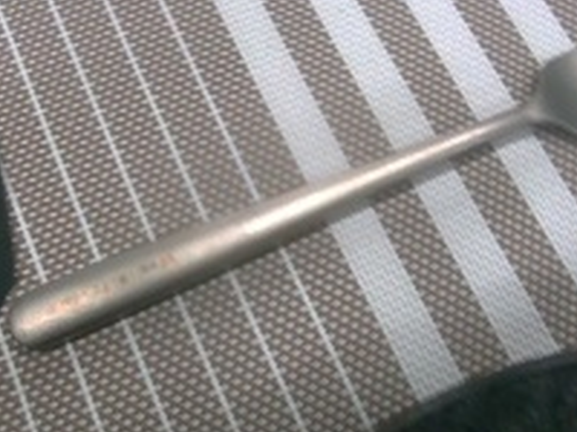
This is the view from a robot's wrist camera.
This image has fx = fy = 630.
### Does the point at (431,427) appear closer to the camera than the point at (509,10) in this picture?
Yep

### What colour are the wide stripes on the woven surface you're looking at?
The wide stripes are white.

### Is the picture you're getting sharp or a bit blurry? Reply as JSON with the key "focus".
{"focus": "a bit blurry"}

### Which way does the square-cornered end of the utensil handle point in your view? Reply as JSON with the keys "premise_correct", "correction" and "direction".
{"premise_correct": false, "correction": "the end of the handle is rounded, not square-cornered", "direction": "lower left"}

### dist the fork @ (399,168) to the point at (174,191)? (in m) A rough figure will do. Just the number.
0.05

